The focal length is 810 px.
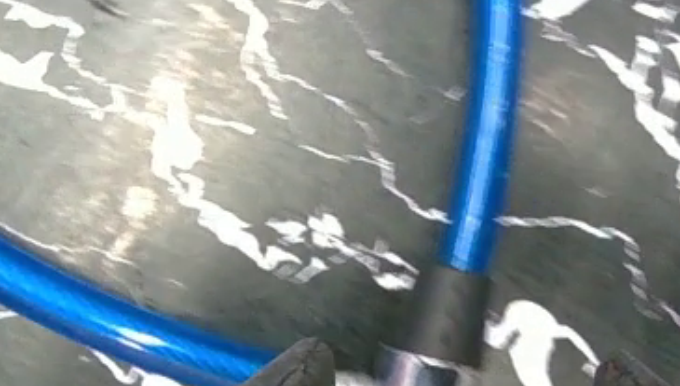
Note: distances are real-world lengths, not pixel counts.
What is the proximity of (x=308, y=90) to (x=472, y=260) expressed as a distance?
0.187ft

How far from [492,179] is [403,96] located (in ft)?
0.103

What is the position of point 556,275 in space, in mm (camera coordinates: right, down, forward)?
(57, 21, 204)

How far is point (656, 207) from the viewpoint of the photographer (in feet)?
0.682

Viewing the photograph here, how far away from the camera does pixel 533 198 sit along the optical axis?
8.06 inches

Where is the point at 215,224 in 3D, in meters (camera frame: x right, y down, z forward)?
(-0.028, 0.008, 0.197)

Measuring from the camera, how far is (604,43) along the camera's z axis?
0.209 meters

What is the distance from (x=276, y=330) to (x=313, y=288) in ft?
0.044

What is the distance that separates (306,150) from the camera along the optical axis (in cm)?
20.0

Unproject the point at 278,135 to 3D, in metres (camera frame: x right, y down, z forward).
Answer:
(-0.014, -0.013, 0.199)

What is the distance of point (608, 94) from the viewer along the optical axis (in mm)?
208

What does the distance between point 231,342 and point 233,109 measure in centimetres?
5.5

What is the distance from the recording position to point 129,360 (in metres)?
0.185

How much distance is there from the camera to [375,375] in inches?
7.42

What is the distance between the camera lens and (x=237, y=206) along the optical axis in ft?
0.649

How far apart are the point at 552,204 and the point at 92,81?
11.4 centimetres

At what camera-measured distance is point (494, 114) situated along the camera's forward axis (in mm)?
192

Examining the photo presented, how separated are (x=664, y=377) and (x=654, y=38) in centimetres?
9.2
